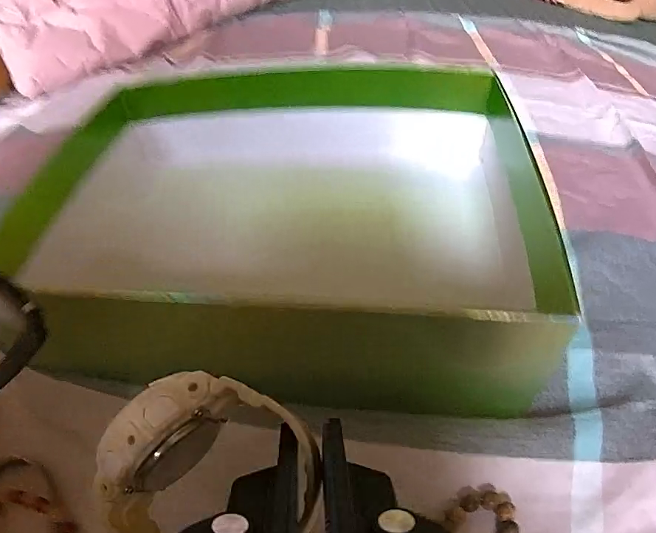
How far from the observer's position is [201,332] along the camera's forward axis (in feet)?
0.538

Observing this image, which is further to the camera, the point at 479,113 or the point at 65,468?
the point at 479,113

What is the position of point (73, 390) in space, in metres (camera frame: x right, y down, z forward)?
(-0.135, 0.063, 0.207)

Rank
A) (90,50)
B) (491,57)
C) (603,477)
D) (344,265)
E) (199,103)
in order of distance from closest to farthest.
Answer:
(603,477)
(344,265)
(199,103)
(491,57)
(90,50)

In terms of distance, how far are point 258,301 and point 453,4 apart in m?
0.738

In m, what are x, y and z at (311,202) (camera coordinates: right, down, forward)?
(-0.011, -0.042, 0.294)

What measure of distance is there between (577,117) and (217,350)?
1.256 ft

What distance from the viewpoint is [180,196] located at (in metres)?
0.312

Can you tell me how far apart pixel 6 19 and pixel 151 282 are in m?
0.603

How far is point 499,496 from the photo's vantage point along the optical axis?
15.8 centimetres

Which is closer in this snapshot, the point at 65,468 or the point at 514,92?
the point at 65,468

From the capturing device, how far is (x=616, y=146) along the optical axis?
1.080ft

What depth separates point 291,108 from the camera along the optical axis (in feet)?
1.011

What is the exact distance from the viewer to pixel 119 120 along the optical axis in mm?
313

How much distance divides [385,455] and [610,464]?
10.5cm

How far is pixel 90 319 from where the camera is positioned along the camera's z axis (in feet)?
0.555

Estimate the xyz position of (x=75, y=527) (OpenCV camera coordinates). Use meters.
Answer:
(-0.113, 0.114, 0.156)

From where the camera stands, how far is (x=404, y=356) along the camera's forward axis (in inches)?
6.18

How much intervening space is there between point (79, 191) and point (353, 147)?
0.639 ft

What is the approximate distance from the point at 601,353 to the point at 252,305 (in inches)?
6.88

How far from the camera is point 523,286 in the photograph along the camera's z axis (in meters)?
0.195

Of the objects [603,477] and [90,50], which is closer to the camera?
[603,477]

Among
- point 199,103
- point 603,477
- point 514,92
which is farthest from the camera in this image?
point 514,92
